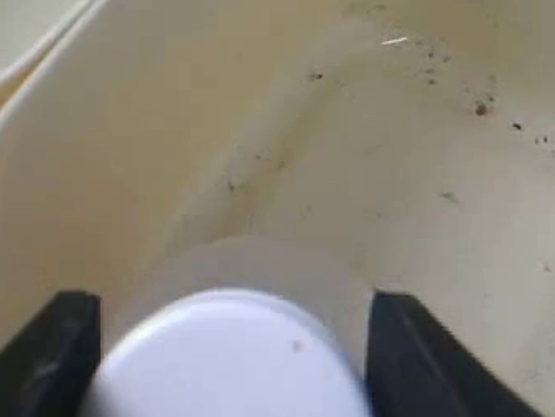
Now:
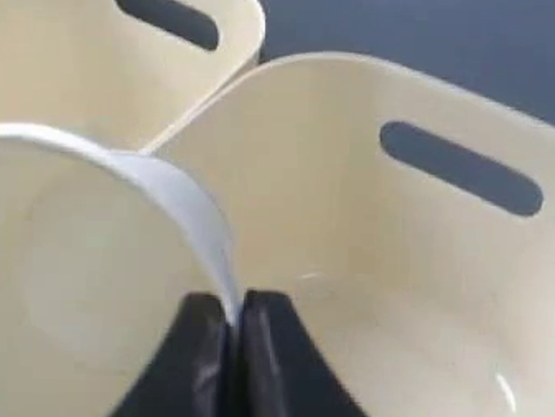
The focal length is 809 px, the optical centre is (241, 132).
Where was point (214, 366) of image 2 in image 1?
on the gripper
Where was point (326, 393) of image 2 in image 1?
on the gripper
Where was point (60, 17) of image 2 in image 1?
out of view
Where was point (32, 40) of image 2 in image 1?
out of view
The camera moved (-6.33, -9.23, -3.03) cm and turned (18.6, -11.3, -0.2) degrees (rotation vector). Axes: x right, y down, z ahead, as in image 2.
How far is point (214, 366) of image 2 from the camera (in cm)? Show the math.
Match in image 1: it moves with the camera, so can't triangulate
Depth ~ 9.3 cm
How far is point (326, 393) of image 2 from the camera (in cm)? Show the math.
Match in image 1: it moves with the camera, so can't triangulate
Depth ~ 8.8 cm
